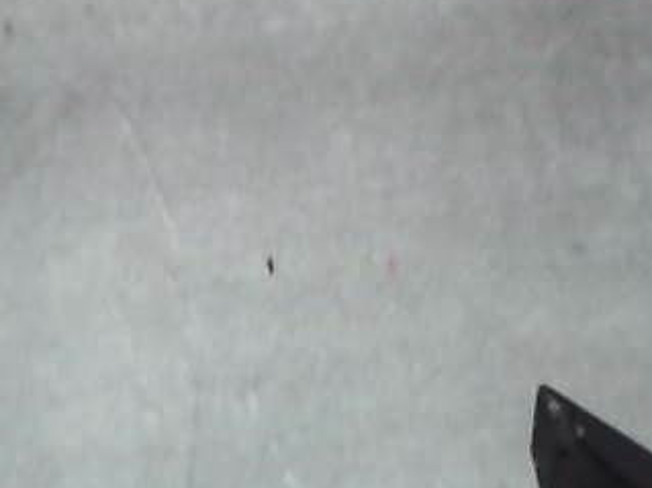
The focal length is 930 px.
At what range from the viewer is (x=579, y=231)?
352mm

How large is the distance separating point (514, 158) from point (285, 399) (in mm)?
122

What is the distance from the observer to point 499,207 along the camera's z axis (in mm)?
348

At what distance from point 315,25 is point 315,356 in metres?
0.120

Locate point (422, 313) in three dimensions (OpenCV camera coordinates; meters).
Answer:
(0.034, 0.025, 0.341)

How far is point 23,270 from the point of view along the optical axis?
1.040 ft

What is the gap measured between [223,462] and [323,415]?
0.039m

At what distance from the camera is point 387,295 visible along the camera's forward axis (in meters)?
0.339

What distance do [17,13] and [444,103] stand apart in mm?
158

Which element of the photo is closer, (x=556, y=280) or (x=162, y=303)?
(x=162, y=303)

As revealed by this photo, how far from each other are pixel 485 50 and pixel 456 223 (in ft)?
0.215

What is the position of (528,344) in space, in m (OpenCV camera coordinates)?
(0.073, 0.036, 0.348)

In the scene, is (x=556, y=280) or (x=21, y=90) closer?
(x=21, y=90)

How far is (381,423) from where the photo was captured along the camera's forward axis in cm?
33.7

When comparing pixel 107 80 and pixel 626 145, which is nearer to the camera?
pixel 107 80

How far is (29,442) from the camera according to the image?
31.6 cm

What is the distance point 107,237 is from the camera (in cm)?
32.2

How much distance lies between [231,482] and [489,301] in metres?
0.113

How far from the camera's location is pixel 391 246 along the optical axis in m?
0.340

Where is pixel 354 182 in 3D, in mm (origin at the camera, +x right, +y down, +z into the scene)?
(10, -22, 339)

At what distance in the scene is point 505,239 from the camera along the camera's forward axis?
347 mm
